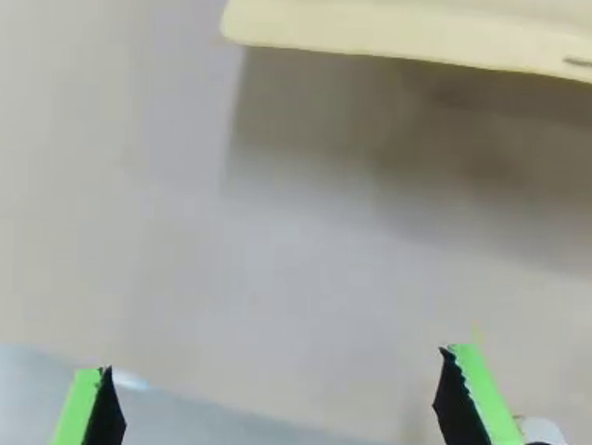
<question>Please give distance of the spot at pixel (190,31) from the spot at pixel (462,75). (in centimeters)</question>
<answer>12.3cm</answer>
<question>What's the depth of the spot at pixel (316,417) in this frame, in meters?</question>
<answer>0.199m</answer>
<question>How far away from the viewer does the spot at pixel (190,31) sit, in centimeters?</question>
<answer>24.1cm</answer>
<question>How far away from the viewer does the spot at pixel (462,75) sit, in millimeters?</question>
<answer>237mm</answer>
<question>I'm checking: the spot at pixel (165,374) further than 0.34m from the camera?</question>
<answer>nope</answer>
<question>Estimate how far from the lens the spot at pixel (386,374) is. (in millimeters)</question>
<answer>202mm</answer>
